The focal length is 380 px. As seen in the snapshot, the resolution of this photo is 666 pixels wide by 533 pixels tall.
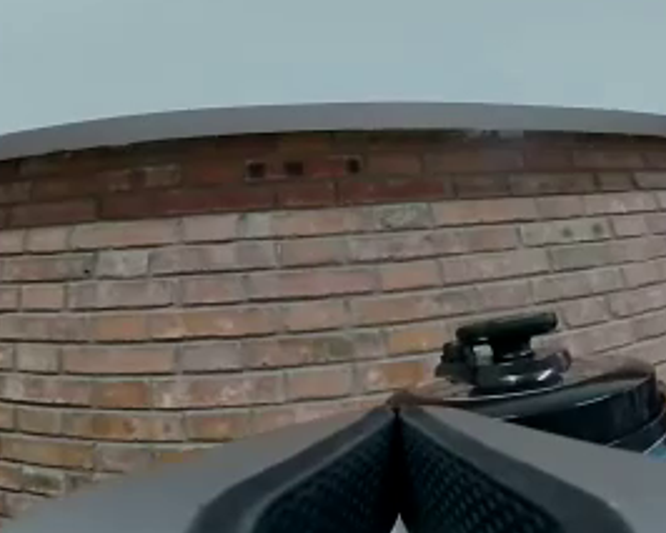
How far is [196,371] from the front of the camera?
0.658m

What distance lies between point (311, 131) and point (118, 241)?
44.1cm

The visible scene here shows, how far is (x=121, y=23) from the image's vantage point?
648mm

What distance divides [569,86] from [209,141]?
0.760m

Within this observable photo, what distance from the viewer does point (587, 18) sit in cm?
66.9

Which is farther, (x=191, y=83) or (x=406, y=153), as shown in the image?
(x=406, y=153)

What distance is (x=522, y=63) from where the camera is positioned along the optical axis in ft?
2.072

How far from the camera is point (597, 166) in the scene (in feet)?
2.430

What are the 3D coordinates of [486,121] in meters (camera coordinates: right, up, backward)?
(0.305, 0.291, -0.679)

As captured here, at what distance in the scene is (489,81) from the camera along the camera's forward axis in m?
0.622

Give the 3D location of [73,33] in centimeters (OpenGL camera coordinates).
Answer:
(-56.4, 46.4, -64.7)

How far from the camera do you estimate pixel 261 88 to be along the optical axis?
2.018 ft

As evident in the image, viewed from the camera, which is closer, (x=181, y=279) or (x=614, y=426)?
(x=614, y=426)

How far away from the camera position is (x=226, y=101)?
61.0 centimetres

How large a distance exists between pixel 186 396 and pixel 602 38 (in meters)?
1.171

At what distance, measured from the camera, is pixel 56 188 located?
735 millimetres

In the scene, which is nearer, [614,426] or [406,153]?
[614,426]

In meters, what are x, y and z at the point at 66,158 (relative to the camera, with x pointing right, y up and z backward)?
(-0.595, 0.220, -0.748)

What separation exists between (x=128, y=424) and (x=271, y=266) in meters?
0.385

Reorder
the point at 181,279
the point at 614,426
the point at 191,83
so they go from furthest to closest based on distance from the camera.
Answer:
the point at 181,279 → the point at 191,83 → the point at 614,426

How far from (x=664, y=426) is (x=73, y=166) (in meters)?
1.020

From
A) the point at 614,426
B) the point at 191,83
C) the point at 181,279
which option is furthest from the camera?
the point at 181,279

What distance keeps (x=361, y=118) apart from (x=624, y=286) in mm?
673
